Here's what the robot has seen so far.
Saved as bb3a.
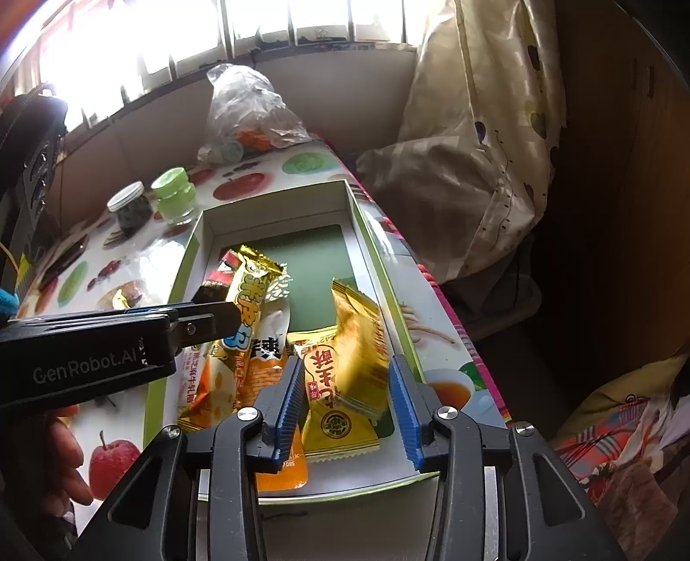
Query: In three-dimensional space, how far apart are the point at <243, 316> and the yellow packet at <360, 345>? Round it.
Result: 0.08 m
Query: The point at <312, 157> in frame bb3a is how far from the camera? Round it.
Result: 0.38 m
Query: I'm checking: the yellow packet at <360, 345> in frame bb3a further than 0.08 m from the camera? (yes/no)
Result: Yes
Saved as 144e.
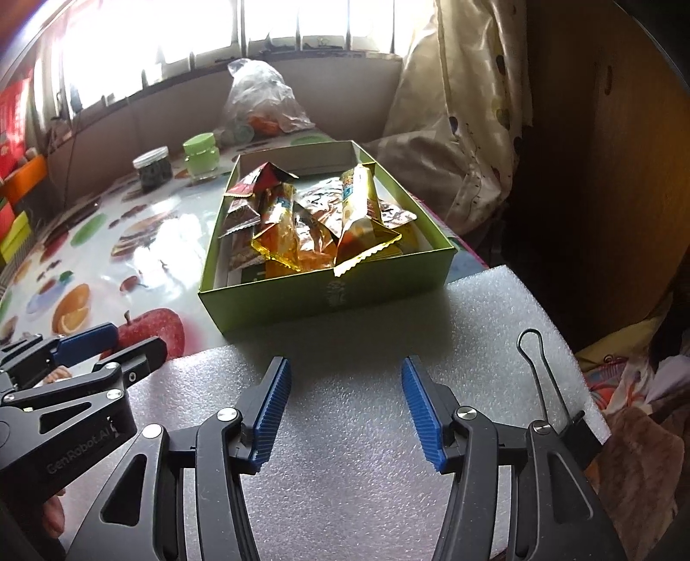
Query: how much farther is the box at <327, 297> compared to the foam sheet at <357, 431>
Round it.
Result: 0.04 m
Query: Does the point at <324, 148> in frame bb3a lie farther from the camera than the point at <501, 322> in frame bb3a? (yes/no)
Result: No
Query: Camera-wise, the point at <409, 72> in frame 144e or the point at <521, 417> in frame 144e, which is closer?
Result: The point at <521, 417> in frame 144e
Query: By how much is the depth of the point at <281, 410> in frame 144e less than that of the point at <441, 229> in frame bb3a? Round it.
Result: 0.40 m
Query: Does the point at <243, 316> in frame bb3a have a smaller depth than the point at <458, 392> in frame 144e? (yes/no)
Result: No
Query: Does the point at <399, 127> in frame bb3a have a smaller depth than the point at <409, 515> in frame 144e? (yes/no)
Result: No
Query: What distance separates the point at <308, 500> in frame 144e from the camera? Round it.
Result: 0.08 m
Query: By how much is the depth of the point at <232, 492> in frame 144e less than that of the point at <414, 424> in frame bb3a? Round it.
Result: 0.03 m
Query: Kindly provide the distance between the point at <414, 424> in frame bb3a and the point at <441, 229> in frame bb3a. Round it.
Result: 0.48 m
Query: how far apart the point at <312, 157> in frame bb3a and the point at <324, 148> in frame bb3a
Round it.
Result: 0.06 m
